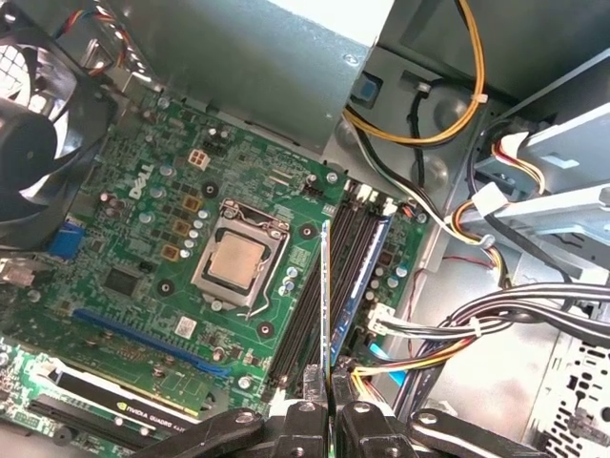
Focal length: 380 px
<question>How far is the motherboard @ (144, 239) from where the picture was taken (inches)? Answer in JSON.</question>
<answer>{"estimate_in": 10.4}</answer>
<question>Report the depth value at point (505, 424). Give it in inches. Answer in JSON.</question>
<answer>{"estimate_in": 11.7}</answer>
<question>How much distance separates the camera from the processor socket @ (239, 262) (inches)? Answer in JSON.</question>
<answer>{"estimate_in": 10.4}</answer>
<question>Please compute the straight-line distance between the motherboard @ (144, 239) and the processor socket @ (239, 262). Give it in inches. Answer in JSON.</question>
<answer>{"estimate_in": 2.7}</answer>
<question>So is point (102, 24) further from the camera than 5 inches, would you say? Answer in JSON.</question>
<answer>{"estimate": true}</answer>
